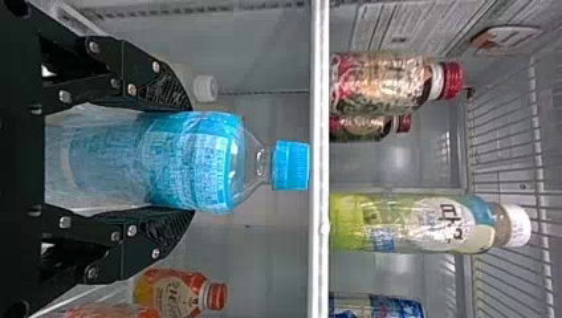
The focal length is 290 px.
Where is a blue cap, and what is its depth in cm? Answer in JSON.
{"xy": [292, 154], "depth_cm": 17.7}
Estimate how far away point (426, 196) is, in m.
0.266
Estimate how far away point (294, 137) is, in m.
0.607
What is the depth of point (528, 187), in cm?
40.5
